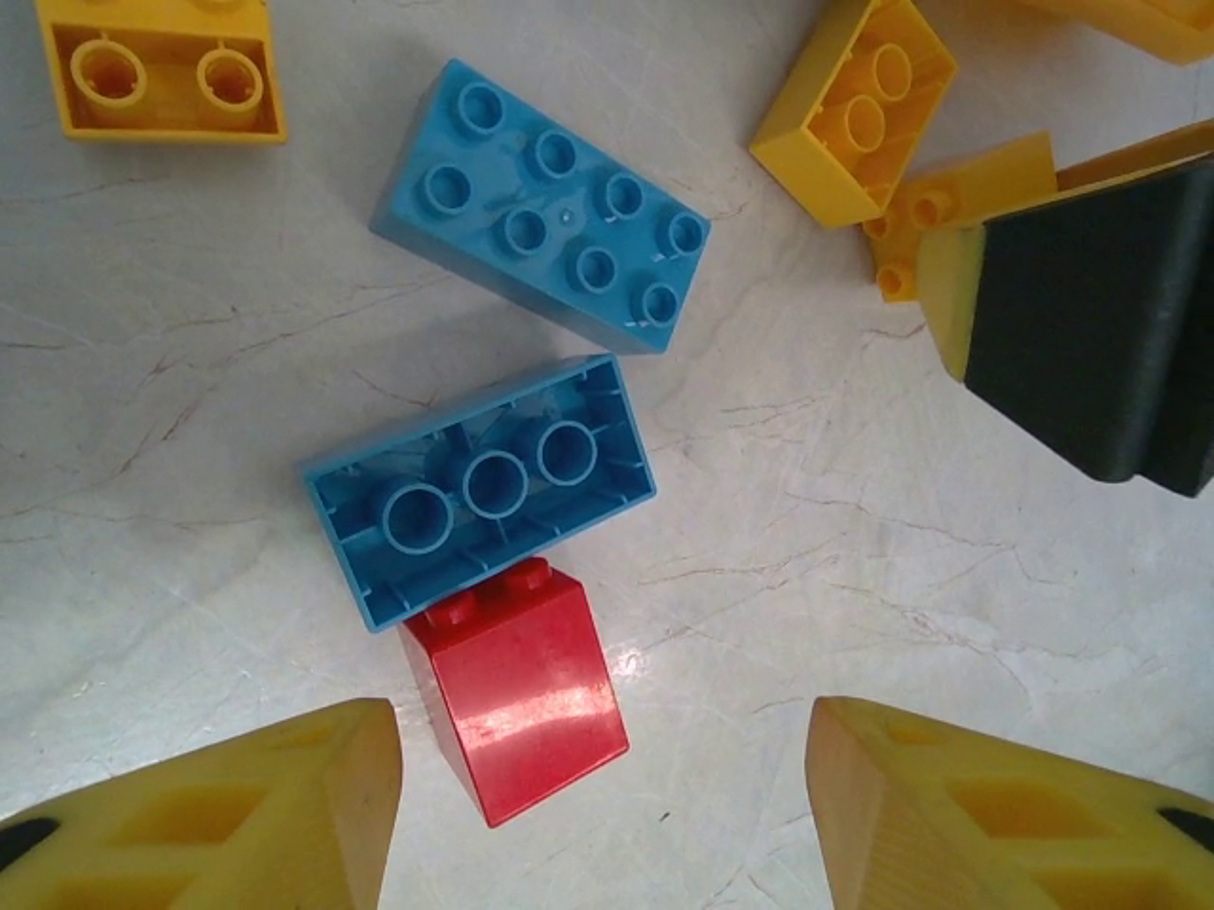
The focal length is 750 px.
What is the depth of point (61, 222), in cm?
12.6
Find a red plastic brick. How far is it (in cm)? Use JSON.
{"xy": [513, 692], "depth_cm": 13.8}
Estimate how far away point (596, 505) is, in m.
0.155
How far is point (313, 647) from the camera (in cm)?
15.1
